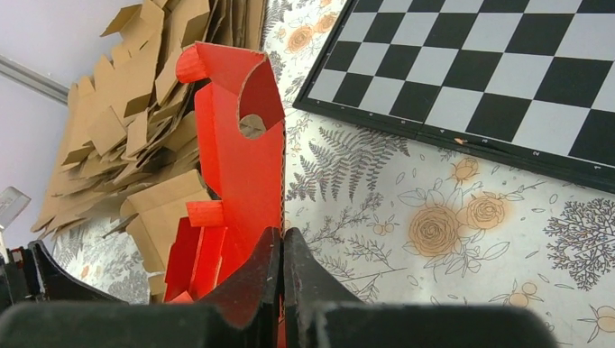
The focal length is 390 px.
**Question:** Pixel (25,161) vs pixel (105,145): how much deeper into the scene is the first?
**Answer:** About 22 cm.

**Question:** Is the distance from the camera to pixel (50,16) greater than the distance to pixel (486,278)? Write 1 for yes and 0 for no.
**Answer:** 1

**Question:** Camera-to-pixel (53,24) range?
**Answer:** About 74 cm.

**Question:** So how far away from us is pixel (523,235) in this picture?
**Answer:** About 28 cm.

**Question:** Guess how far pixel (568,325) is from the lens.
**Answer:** About 25 cm.

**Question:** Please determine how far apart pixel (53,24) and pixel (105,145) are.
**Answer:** About 35 cm.

